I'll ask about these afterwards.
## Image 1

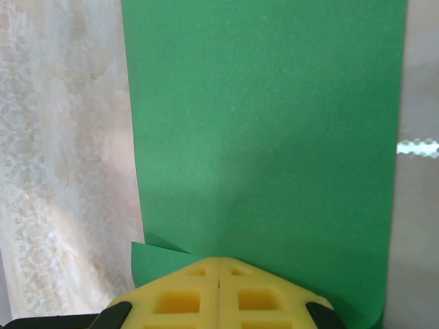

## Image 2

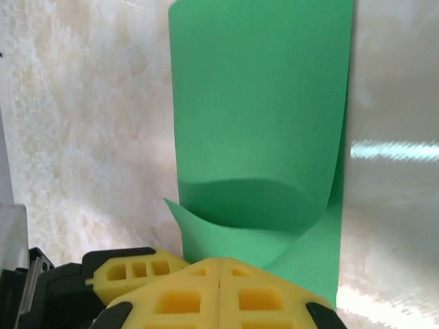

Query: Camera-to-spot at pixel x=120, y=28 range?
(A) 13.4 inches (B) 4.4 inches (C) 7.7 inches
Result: C
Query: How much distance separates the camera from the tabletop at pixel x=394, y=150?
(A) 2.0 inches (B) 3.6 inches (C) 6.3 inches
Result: B
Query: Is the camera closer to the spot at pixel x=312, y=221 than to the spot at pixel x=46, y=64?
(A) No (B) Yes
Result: B
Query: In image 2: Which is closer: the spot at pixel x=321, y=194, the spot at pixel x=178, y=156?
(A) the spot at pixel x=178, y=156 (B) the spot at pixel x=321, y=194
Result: B
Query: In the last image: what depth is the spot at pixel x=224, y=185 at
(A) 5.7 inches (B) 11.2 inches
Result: A
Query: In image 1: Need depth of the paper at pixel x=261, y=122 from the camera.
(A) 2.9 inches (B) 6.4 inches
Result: A
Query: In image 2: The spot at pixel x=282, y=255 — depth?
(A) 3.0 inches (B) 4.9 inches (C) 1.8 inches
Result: B
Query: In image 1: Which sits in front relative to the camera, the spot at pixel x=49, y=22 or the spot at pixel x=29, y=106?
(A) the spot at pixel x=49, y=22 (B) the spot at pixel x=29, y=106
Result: A
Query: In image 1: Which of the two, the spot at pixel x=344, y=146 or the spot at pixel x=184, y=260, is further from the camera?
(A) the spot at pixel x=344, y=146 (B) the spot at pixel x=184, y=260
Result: B
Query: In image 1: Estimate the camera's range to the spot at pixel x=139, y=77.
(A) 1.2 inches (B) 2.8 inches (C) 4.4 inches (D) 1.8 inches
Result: C
